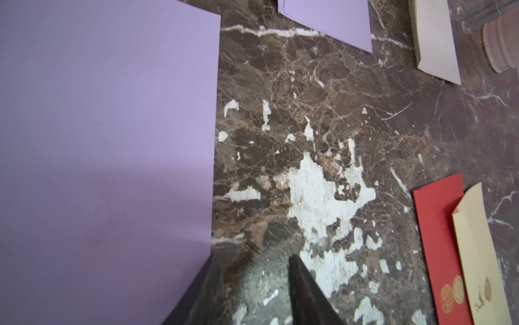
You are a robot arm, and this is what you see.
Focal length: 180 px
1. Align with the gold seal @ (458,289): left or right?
To center on the gold seal @ (458,289), the arm must translate right.
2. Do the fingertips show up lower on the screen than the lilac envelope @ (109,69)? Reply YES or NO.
YES.
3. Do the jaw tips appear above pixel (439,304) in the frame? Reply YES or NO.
YES.
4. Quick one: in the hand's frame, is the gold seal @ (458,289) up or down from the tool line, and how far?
In the tool frame, the vertical correction needed to align with the gold seal @ (458,289) is 117 millimeters down.
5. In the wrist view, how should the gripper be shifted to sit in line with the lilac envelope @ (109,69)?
Lining the jaws up with the lilac envelope @ (109,69) requires a translation of 70 millimeters to the left and 86 millimeters up.
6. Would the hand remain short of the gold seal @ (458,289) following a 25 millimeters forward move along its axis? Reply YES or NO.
YES
